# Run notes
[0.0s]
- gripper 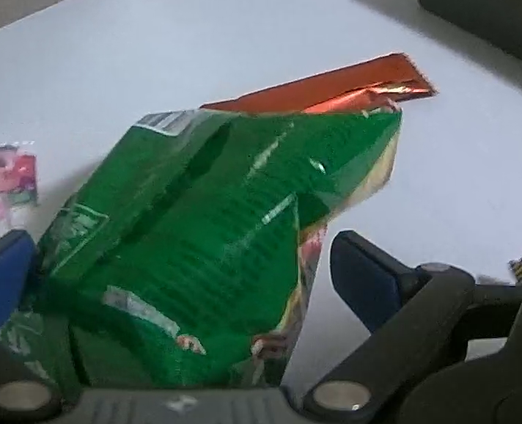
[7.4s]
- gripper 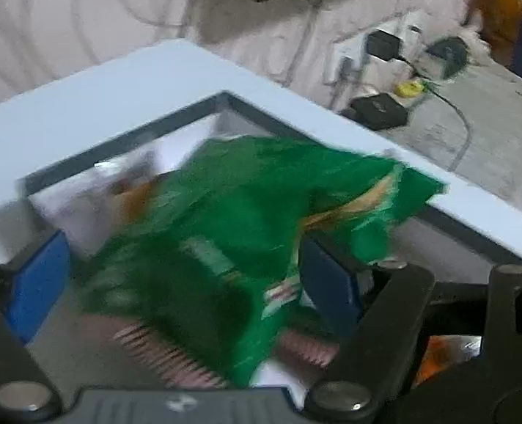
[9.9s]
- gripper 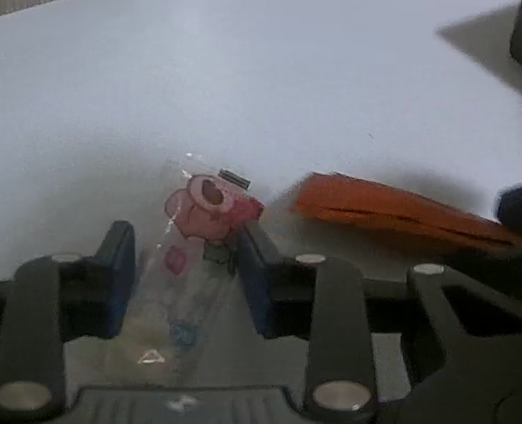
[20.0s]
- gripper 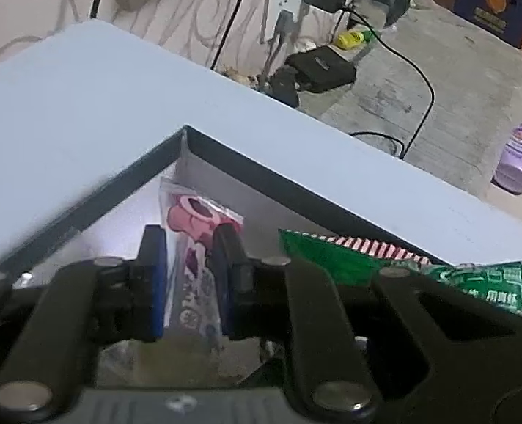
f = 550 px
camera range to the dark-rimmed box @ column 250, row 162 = 0.232 m
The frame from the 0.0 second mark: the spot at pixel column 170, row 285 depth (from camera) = 0.109 m
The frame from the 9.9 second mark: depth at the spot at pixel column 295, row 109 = 0.224 m
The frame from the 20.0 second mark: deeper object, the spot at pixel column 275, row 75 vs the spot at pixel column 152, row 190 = the spot at pixel column 275, row 75
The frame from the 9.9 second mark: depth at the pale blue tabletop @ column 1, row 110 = 0.207 m
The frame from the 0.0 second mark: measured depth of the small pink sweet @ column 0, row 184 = 0.215 m
